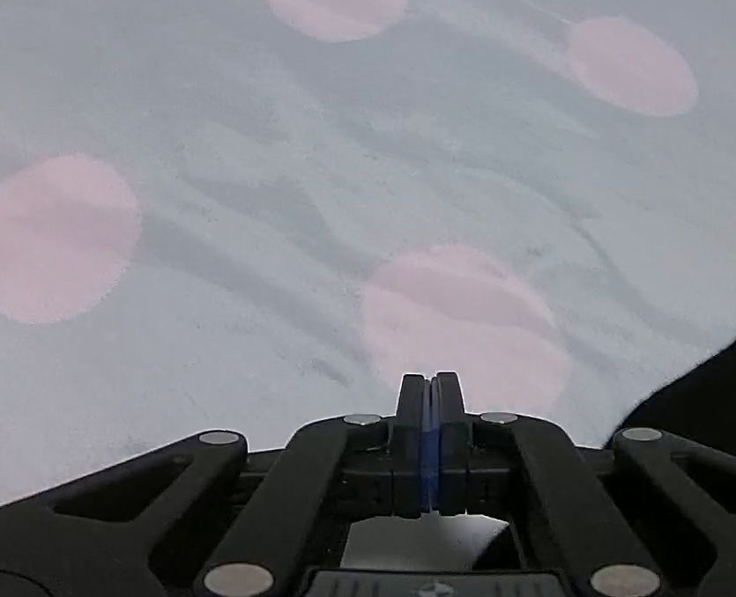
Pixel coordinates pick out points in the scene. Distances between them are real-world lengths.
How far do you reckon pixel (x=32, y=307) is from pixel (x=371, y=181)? 118 mm
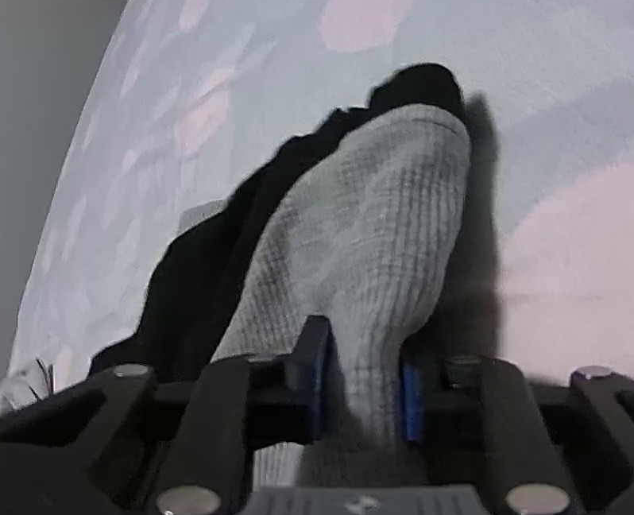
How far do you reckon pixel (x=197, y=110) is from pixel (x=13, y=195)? 1406 mm
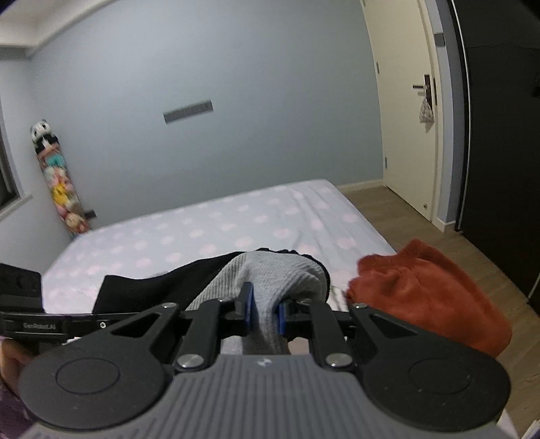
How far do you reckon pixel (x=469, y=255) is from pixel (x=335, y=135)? 1539 mm
